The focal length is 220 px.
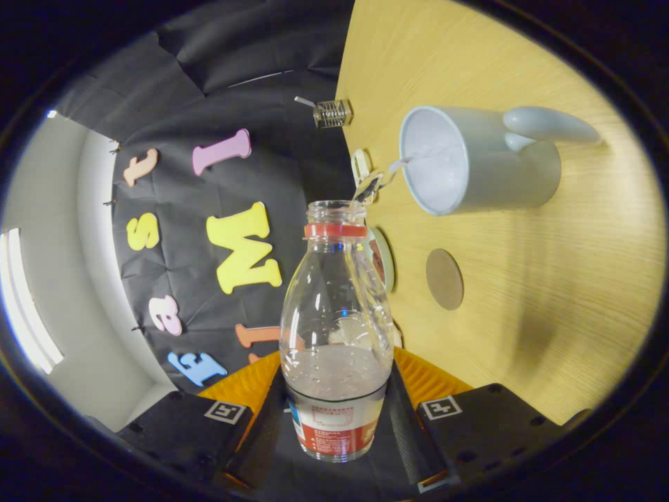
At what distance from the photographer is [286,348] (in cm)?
10.2

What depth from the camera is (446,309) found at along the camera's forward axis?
0.979ft

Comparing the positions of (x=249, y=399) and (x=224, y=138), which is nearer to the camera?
(x=249, y=399)

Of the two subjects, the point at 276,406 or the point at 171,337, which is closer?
the point at 276,406

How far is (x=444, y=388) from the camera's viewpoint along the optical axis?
3.09 inches

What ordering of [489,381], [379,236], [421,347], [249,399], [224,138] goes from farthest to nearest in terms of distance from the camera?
1. [224,138]
2. [379,236]
3. [421,347]
4. [489,381]
5. [249,399]

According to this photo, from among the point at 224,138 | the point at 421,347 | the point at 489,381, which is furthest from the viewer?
the point at 224,138

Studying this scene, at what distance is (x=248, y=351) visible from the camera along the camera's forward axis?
80.4cm

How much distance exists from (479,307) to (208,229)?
90.1cm

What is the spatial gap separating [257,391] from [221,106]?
119.9cm

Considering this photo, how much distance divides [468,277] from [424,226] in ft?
0.400

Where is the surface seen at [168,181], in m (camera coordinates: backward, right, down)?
(-0.752, -0.745, -0.362)

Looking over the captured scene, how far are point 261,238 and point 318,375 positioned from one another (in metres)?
0.768

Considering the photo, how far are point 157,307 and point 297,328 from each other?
1085 mm

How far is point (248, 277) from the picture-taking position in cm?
80.6

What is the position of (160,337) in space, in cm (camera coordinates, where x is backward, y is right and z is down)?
(-76.8, -85.7, 48.2)

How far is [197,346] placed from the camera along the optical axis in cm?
78.7

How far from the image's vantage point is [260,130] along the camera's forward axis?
2.547 feet

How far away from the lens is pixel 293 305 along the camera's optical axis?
0.104 meters

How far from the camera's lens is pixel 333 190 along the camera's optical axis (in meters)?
0.816

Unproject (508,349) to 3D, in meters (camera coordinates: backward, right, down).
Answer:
(-0.156, 0.182, 0.116)

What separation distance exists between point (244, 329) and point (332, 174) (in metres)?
0.783
